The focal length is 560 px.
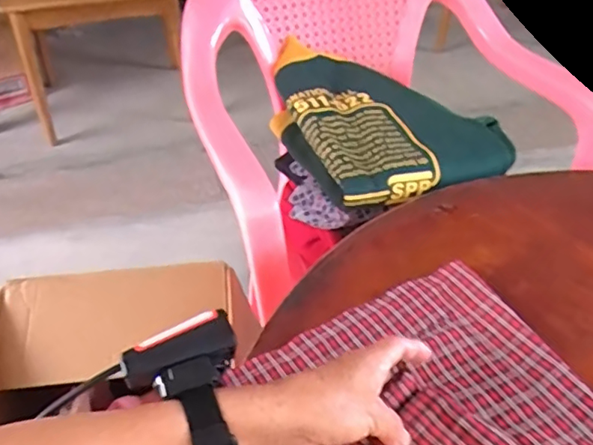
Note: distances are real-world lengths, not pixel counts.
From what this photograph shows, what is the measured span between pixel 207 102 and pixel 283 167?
0.158 metres

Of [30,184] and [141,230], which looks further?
[30,184]

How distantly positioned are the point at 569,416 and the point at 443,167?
33.4cm

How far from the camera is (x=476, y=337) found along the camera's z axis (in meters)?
0.485

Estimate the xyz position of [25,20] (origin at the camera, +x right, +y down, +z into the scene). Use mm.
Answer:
(-651, -484, 1351)

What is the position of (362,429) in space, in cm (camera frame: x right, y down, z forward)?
(4.2, 13.3, 36.1)

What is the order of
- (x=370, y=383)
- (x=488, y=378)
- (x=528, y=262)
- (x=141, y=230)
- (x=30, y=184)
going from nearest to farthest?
(x=370, y=383) → (x=488, y=378) → (x=528, y=262) → (x=141, y=230) → (x=30, y=184)

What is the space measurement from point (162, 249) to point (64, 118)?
602 mm

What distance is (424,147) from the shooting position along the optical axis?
687 millimetres

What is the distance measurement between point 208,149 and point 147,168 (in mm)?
990

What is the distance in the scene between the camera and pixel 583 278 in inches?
21.29

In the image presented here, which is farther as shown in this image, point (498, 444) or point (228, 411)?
point (498, 444)

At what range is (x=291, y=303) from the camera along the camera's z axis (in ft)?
1.706

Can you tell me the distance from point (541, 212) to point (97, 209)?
126.9 centimetres

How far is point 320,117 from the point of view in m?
0.721

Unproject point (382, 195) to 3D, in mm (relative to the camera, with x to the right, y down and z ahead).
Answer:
(98, -30, 644)

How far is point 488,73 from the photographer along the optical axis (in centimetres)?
178.4

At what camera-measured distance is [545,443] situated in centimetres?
41.2

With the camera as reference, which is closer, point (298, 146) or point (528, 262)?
point (528, 262)

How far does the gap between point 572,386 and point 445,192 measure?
0.264m

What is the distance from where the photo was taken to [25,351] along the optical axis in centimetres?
74.8

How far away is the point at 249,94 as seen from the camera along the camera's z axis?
1.668 meters

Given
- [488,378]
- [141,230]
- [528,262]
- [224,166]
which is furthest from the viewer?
[141,230]
